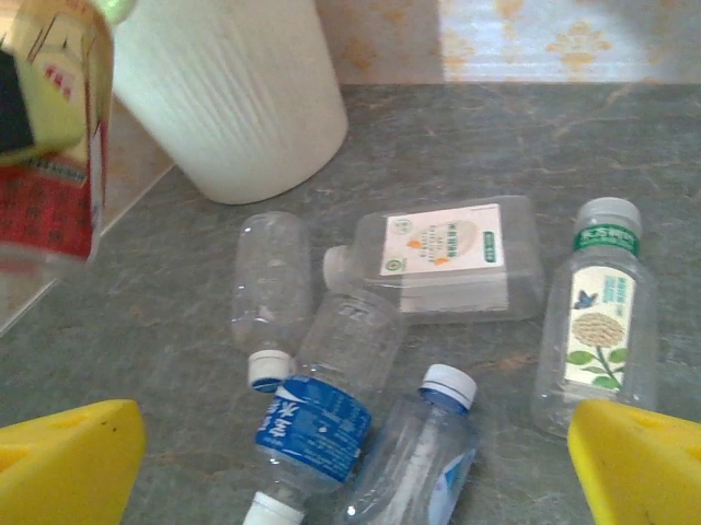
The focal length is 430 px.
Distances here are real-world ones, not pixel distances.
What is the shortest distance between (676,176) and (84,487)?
1.412 ft

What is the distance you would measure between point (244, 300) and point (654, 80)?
1.494ft

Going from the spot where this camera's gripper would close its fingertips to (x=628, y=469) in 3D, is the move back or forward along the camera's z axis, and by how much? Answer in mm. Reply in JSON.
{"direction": "back", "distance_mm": 18}

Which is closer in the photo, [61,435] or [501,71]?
[61,435]

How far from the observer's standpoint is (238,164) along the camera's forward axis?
1.528 feet

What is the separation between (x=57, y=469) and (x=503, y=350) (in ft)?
0.93

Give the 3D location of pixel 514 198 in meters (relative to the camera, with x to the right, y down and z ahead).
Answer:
(0.119, -0.045, 0.319)

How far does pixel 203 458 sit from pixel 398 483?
6.59 inches

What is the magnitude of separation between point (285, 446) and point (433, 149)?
0.35m

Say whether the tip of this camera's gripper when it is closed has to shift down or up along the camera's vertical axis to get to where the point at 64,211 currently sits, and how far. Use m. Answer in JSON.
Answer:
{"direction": "up", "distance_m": 0.056}

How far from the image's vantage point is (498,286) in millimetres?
287

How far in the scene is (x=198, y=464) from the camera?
0.32 metres

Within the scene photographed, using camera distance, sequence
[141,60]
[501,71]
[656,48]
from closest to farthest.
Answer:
[141,60] → [656,48] → [501,71]

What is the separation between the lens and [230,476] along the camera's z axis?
306mm

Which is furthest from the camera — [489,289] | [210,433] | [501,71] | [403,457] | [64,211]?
[501,71]

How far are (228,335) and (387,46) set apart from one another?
1.392 feet

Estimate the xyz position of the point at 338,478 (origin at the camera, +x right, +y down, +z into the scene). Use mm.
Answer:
(-9, 127, 245)

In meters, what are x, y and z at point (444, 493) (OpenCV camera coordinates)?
(0.049, 0.130, 0.235)

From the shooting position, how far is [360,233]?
0.35 meters

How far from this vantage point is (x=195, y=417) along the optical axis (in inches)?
13.69

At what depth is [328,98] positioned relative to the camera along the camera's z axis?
1.608ft

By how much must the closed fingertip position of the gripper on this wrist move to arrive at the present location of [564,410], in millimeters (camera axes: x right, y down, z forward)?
(108, 43, 126)

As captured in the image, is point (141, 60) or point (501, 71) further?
point (501, 71)

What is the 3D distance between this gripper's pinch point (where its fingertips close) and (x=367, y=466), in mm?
176

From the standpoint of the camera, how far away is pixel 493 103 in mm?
492

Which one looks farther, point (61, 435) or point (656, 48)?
point (656, 48)

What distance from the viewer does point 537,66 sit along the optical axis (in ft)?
1.58
